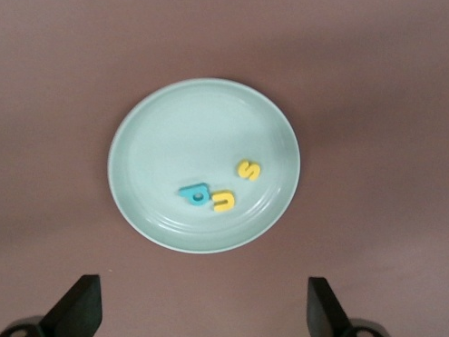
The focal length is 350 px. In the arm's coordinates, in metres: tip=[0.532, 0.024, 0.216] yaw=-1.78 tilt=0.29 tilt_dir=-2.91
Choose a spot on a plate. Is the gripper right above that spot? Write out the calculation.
Plate: at (180, 146)
Spot straight below the gripper: (191, 136)
Gap right in the picture ≈ -0.012 m
Gap up in the picture ≈ -0.011 m
Picture right, in the arm's axes = (cos(yaw), sin(yaw)) = (cos(-1.78), sin(-1.78)) = (-0.208, -0.978)
Picture up, in the arm's axes = (-sin(yaw), cos(yaw)) = (0.978, -0.208)
Move = gap right · picture right + gap up · picture up = -0.012 · (-0.208, -0.978) + (-0.011) · (0.978, -0.208) = (-0.008, 0.014) m
Target = tip + move = (0.532, 0.024) + (-0.008, 0.014) = (0.524, 0.038) m
Distance to move = √((-0.008)² + 0.014²) = 0.016 m
Lined up (within 0.02 m)? 0.016 < 0.02, so yes
